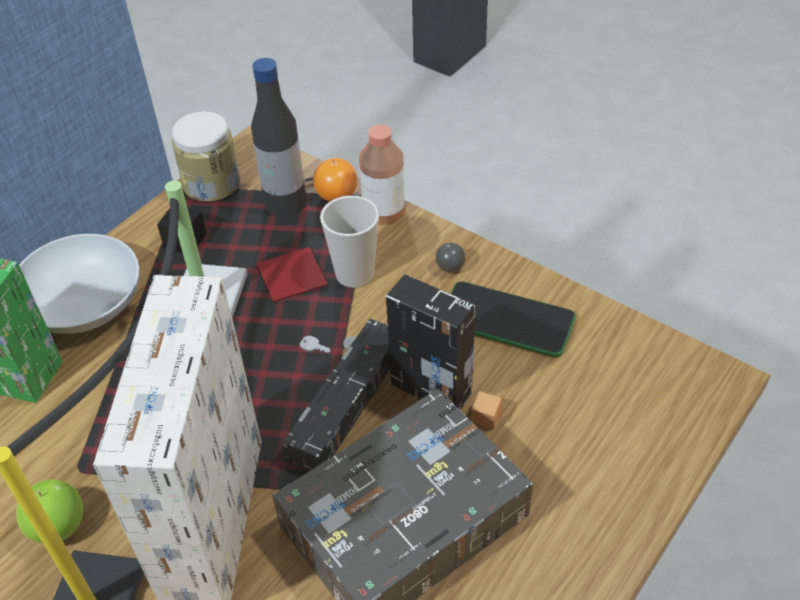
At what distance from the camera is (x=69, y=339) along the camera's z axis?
1.26 meters

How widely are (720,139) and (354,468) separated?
2083mm

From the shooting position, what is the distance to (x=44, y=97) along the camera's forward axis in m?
1.50

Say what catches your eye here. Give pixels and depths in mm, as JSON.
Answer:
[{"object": "bowl", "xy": [81, 281], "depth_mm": 1318}, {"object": "phone", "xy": [517, 319], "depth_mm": 1245}]

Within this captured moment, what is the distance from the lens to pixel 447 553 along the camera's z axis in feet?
3.25

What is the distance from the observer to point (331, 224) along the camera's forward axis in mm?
1270

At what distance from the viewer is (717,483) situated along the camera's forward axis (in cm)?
205.2

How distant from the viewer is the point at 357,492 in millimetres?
1020

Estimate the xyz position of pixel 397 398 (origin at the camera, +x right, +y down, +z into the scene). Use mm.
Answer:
(-3, 117, 1179)

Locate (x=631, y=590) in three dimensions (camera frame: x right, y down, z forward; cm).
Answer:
(23.5, 29.4, 100.9)

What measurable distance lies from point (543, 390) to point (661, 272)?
4.496ft

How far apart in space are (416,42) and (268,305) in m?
1.92

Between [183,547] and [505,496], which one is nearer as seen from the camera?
[183,547]

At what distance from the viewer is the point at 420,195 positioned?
8.758ft

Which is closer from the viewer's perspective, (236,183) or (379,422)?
(379,422)

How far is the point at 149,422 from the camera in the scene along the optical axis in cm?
82.6

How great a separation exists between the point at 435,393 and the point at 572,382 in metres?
0.19

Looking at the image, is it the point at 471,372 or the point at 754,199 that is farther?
the point at 754,199
